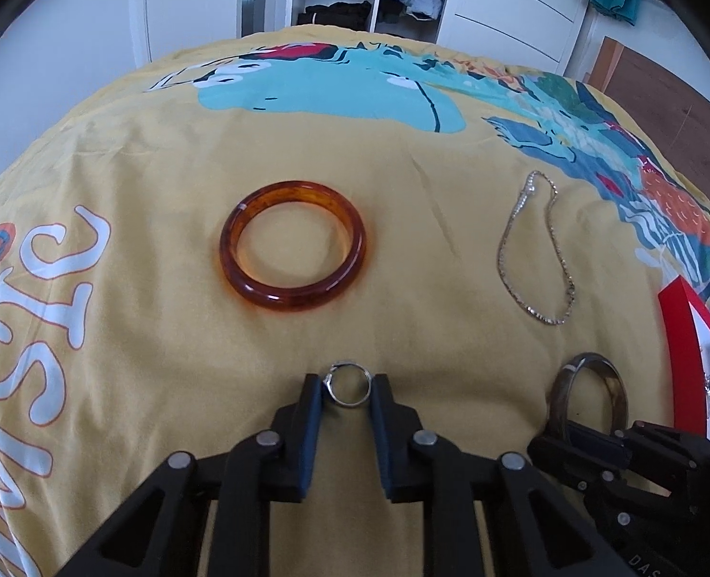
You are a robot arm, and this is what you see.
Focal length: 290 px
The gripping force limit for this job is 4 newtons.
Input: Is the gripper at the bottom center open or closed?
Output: It is partly open, with its two jaws apart on either side of a small ring.
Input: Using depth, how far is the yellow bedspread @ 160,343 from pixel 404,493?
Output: approx. 11.0 cm
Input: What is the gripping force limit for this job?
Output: 4 newtons
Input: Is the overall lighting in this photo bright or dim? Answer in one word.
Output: Dim
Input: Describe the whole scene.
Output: Several pieces of jewelry, including an amber-colored bangle, a thin sparkly chain and a small silver ring, are laid out on yellow fabric with colorful printed designs. A black gripper reaches in from the bottom with the ring between its jaws, and another black gripper at the lower right is by a dark bangle. White furniture and an open storage space are visible in the background.
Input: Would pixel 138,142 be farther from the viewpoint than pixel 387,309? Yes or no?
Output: yes
